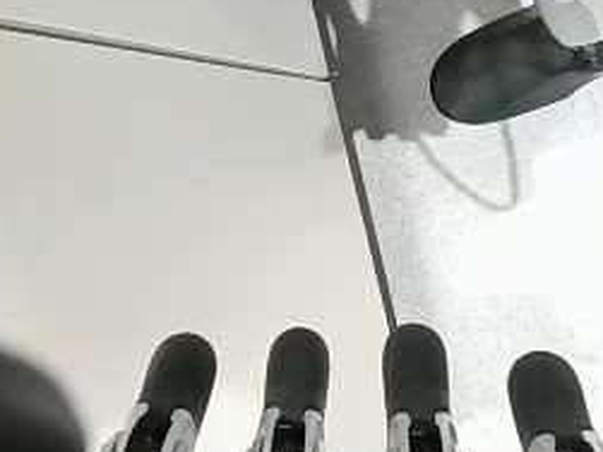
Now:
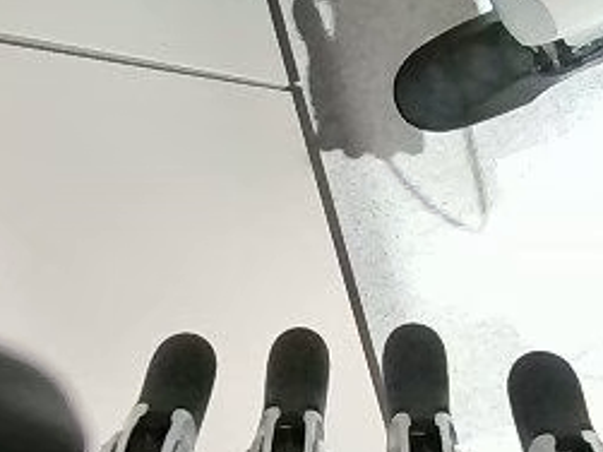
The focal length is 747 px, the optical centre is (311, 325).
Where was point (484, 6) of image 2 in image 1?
[525, 0]
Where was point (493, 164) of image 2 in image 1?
[528, 159]
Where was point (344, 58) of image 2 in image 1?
[381, 49]
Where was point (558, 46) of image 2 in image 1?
[598, 46]
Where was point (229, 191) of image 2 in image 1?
[267, 179]
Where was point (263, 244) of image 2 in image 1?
[297, 231]
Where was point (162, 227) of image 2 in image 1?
[204, 213]
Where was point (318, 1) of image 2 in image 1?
out of view
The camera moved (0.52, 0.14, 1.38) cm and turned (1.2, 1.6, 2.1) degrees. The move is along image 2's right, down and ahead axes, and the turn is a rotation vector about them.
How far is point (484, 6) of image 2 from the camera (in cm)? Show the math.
Same point in image 1: (525, 0)
Lens distortion: too large to triangulate
Depth ≈ 57.6 cm
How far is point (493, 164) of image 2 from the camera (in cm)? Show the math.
Same point in image 1: (528, 159)
Lens distortion: small
With the camera's turn undone = (528, 159) rotated by (-1.2, -1.6, -2.1) degrees = (499, 169)
Parallax in x = 499 − 493 = 6 px, too small to triangulate
Depth ≈ 60.2 cm
